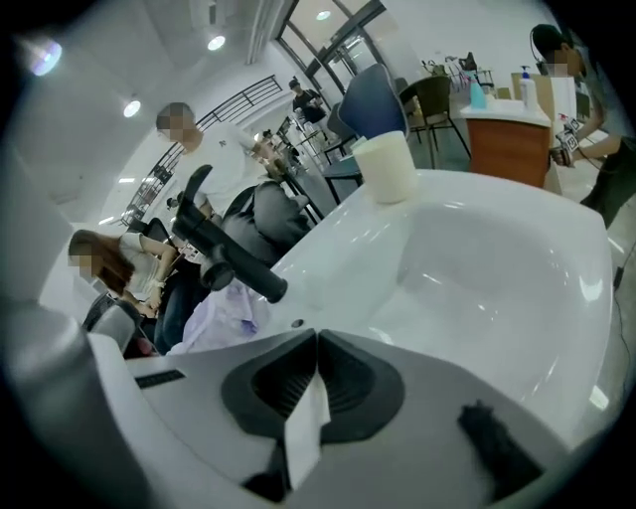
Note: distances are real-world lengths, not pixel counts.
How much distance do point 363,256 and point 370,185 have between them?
11.7cm

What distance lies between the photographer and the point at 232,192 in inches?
24.89

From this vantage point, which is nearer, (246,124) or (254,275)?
(254,275)

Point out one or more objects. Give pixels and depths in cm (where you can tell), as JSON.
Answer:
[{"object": "cream cup", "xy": [385, 166], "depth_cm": 18.0}, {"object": "white sink", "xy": [497, 268]}]

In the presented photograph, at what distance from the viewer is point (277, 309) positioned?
0.715ft

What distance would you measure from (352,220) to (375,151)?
0.365ft

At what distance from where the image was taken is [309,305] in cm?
20.0

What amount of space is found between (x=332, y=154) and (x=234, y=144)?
2.27m

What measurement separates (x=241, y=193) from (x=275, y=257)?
1.332 ft

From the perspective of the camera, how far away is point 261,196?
0.49m

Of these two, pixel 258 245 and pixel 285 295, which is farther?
pixel 258 245

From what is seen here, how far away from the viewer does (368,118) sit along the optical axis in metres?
0.63

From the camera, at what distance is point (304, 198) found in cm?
65.3

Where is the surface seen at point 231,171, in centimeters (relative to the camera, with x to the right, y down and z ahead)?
(-43.2, -40.7, 60.7)

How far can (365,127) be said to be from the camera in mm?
694

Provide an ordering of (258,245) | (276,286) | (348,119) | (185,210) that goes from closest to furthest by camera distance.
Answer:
(185,210) → (276,286) → (258,245) → (348,119)

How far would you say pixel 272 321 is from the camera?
20.8 centimetres

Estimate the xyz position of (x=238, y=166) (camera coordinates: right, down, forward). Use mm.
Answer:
(-399, -438, 619)
